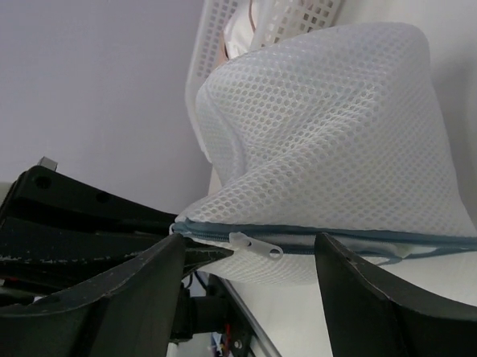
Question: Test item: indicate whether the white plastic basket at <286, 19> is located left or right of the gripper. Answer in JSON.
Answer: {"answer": "right"}

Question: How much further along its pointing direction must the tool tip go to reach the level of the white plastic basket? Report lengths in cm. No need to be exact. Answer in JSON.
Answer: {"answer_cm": 28}

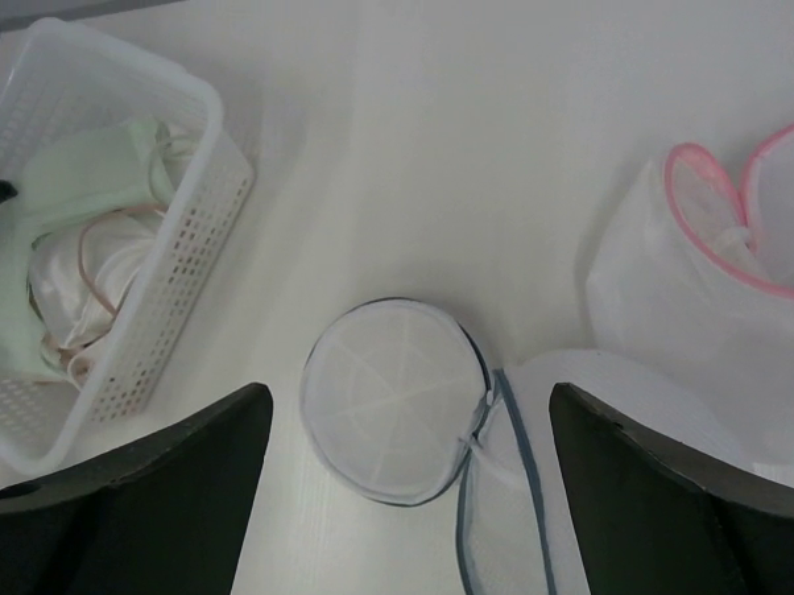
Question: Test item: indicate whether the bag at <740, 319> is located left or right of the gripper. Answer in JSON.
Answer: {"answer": "right"}

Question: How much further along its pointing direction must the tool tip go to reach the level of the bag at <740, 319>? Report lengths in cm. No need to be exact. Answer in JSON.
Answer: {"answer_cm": 12}

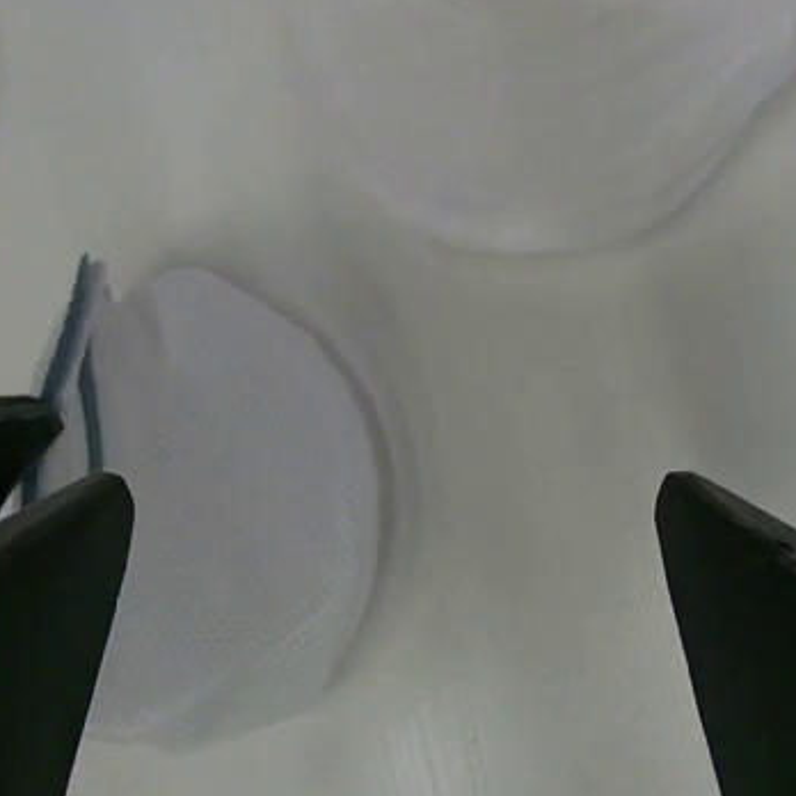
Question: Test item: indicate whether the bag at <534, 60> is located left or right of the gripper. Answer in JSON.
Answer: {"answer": "right"}

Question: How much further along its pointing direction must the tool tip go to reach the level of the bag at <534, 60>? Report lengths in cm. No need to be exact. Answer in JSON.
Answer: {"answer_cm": 20}

